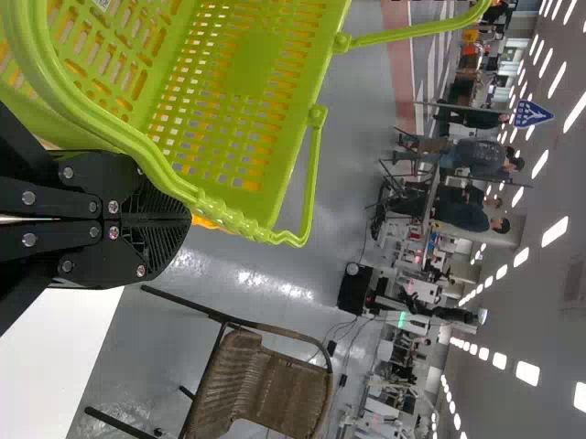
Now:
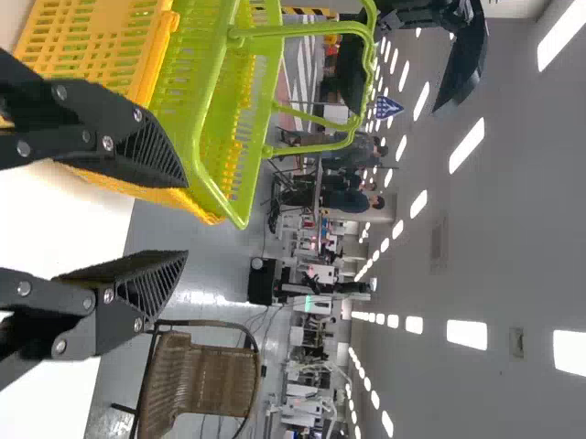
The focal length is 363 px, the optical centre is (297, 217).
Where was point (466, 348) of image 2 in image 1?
out of view
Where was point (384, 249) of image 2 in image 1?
[499, 276]
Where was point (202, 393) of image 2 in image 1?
[264, 403]
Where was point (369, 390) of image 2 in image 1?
[458, 429]
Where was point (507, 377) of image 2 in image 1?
out of view
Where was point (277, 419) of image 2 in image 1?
[351, 432]
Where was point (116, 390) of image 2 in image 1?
[186, 374]
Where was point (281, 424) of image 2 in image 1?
[354, 437]
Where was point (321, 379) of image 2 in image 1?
[405, 402]
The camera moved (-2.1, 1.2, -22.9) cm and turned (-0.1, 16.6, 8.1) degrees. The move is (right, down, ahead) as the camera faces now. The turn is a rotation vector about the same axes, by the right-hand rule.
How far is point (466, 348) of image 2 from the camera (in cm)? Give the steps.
In image 1: out of view, so can't triangulate
Depth ≈ 419.3 cm
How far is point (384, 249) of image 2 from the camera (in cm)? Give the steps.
In image 1: (499, 276)
Lens distortion: small
Without the rotation = (499, 276) rotated by (0.1, -16.6, -8.1) degrees = (383, 250)
Shift in x = 383 − 384 = -1 px, too small to triangulate
Depth ≈ 772.4 cm
